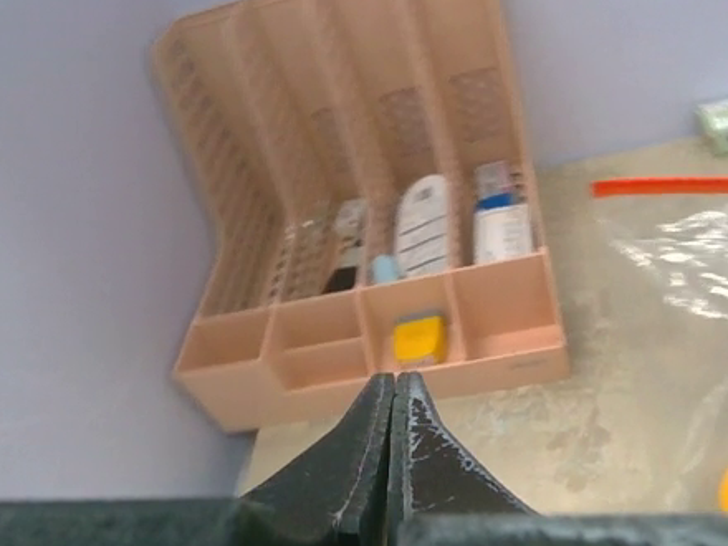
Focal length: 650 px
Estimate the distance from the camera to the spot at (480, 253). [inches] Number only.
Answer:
24.1
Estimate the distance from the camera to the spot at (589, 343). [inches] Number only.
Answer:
21.3
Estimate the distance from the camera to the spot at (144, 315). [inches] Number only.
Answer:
22.3
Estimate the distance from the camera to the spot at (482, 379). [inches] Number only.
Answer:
20.9
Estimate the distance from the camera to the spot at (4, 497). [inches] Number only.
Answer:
16.0
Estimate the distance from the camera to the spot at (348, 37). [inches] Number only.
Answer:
26.6
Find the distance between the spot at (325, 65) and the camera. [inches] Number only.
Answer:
25.1
